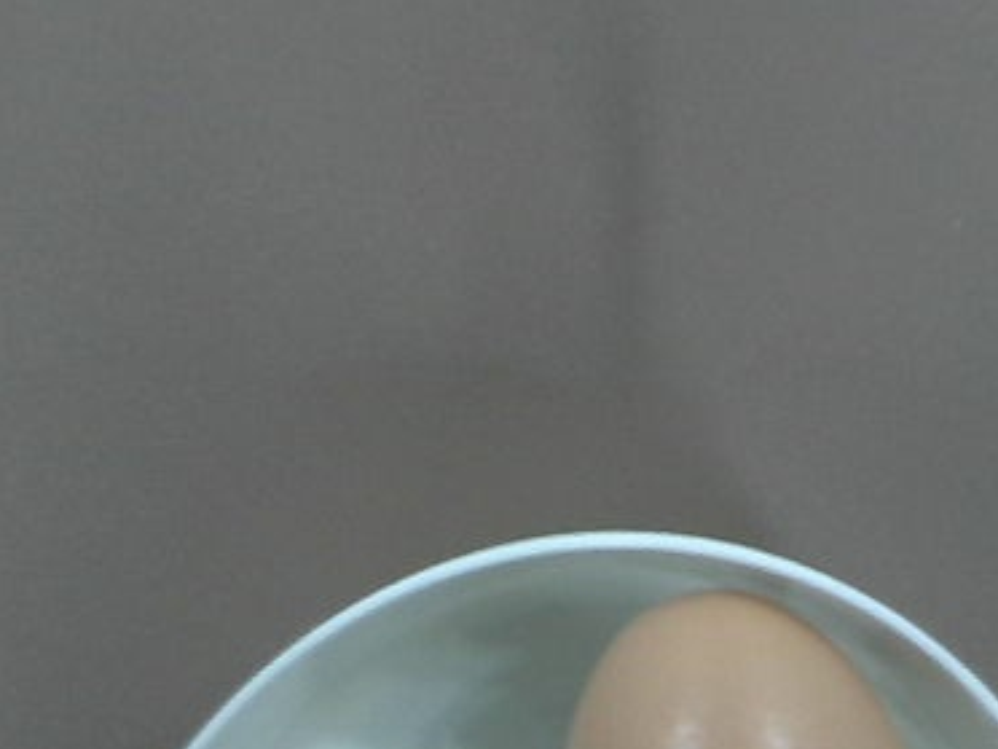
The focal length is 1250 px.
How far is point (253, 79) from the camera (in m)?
0.190
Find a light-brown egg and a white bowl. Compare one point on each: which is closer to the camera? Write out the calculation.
Light-brown egg: pixel (728, 734), depth: about 13.9 cm
White bowl: pixel (401, 731), depth: about 17.6 cm
Compare the depths: 13.9 < 17.6
Closer to the camera: light-brown egg
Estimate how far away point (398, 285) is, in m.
0.189
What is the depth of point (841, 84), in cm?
19.4
